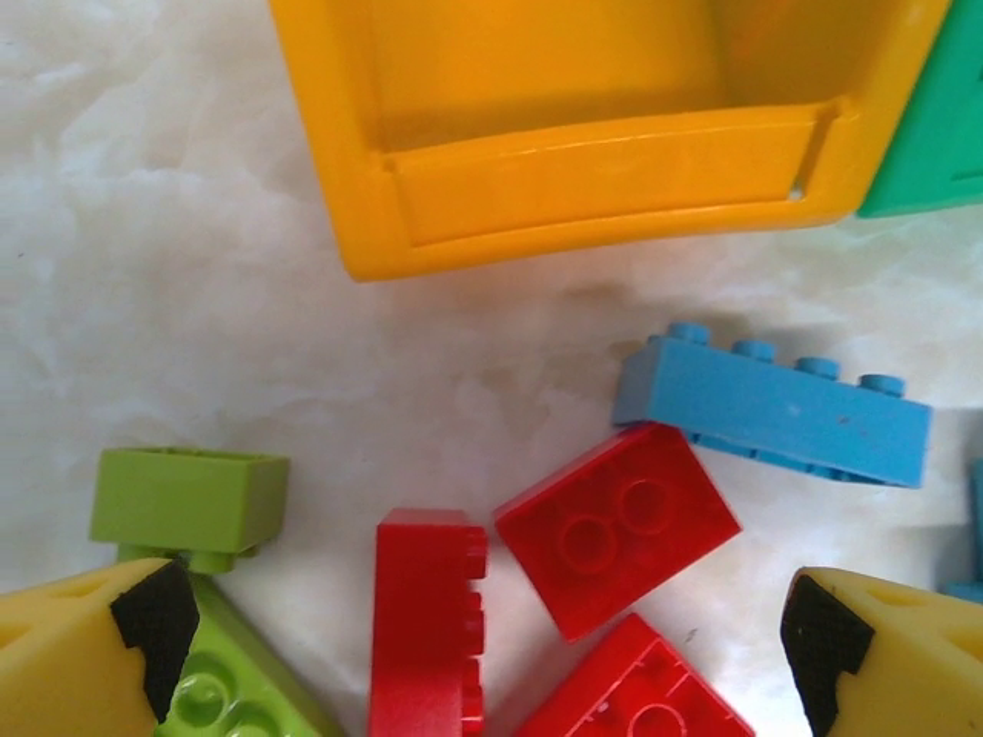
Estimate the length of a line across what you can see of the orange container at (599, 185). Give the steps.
Physical size ≈ 12.0 cm
Edge pixels: (309, 140), (890, 140)
Apparent size = 890 - 309 = 581 px
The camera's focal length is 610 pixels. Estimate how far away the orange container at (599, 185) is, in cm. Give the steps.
Depth = focal length × physical size / apparent size = 610 × 12.0 / 581 = 12.6 cm
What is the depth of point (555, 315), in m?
0.17
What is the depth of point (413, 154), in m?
0.12
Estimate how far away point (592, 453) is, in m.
0.15
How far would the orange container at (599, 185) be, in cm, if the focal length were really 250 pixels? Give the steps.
Depth = focal length × physical size / apparent size = 250 × 12.0 / 581 = 5.2 cm
